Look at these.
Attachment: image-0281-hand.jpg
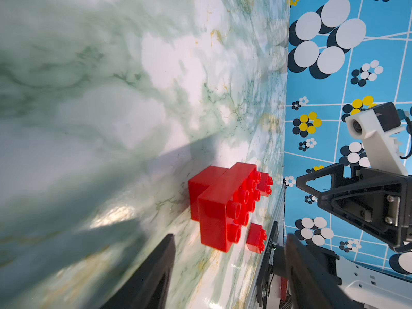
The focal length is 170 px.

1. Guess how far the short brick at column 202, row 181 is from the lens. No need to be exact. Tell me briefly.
Depth: 13 centimeters.
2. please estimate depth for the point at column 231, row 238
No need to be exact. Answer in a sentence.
I'd estimate 11 centimeters.
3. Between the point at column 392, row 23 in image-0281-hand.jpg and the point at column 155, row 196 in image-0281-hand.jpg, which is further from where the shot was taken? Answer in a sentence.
That's the point at column 392, row 23 in image-0281-hand.jpg.
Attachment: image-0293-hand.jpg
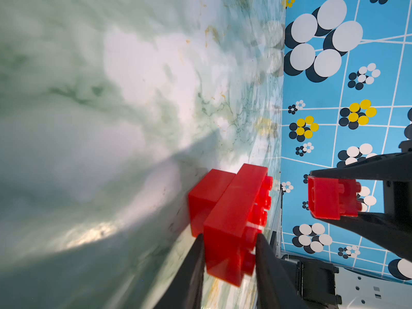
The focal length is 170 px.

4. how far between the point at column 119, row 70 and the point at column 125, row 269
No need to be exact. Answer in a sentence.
It comes to 7 centimeters.
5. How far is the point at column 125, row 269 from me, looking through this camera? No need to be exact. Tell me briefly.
Close to 8 centimeters.
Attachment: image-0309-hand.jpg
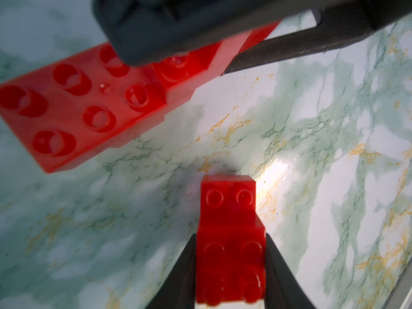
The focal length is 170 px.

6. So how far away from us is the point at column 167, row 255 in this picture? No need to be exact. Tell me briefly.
About 12 centimeters.
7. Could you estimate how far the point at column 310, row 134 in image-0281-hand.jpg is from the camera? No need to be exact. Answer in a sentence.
Its depth is about 60 centimeters.
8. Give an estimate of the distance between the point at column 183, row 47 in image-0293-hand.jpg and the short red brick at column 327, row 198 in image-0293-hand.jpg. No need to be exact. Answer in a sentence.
It's about 15 centimeters.
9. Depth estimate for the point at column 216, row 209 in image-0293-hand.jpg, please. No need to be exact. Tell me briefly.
Maybe 9 centimeters.
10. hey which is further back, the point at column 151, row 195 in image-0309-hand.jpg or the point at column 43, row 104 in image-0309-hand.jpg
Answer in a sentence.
The point at column 151, row 195 in image-0309-hand.jpg lies farther out.
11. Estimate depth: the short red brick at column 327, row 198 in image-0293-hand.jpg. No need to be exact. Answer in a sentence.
The depth is 14 centimeters.
